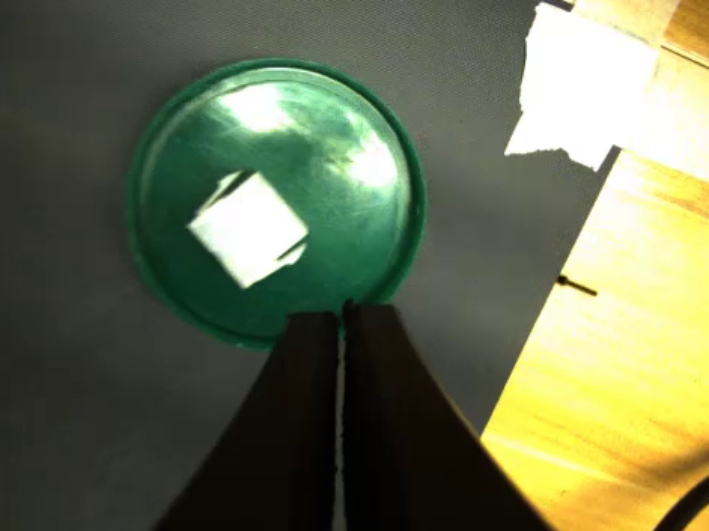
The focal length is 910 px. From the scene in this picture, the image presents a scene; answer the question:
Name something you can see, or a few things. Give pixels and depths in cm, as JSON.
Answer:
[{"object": "lid", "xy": [359, 253], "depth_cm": 21.1}, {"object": "terminal", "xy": [246, 229], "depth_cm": 20.4}]

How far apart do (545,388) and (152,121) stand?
11.7cm

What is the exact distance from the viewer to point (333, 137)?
20.2cm

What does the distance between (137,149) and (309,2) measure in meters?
0.05

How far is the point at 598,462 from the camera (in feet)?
0.80

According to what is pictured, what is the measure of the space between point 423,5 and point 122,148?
72mm

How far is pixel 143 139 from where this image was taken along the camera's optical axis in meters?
0.20

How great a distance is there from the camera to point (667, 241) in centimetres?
22.6

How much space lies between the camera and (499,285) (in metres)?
0.22

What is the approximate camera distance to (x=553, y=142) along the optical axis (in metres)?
0.21

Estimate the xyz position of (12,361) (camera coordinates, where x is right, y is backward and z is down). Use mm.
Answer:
(-78, -209, 22)

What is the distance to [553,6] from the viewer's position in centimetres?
20.1

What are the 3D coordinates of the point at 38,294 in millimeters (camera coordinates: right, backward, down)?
(-71, -205, 6)

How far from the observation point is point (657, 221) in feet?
0.73

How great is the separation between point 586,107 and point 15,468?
6.15 inches
